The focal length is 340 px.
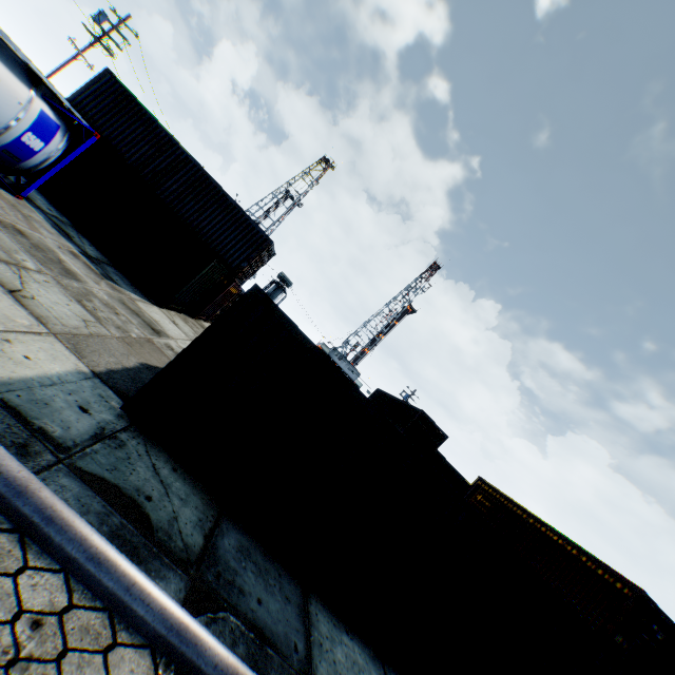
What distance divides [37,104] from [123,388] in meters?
8.25

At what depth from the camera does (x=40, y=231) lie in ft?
30.3

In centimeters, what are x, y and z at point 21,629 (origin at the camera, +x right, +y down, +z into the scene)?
(-219, 202, 234)

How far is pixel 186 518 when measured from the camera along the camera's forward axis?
4668 mm

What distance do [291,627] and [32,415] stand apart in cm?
431

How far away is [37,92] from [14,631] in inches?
495

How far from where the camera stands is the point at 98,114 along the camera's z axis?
688 inches

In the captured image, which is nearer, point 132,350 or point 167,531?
point 167,531

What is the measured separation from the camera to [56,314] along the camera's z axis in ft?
20.5

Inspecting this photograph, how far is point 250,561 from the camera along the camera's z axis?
5074 millimetres

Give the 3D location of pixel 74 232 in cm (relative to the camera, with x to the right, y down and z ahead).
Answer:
(-944, -376, 1210)

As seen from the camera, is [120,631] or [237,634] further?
[237,634]

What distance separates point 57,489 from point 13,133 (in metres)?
10.0

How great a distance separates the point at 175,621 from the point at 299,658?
200 inches

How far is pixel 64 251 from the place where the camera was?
31.4ft

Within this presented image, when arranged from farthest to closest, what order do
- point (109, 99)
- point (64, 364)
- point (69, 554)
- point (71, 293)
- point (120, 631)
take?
point (109, 99)
point (71, 293)
point (64, 364)
point (120, 631)
point (69, 554)

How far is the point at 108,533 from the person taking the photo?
3.49 metres

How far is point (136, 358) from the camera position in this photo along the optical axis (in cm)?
768

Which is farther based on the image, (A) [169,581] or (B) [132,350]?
(B) [132,350]

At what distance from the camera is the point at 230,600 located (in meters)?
4.12

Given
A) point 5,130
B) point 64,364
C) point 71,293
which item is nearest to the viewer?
point 64,364

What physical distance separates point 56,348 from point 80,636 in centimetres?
432

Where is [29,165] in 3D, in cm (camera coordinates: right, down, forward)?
(-872, -487, 954)
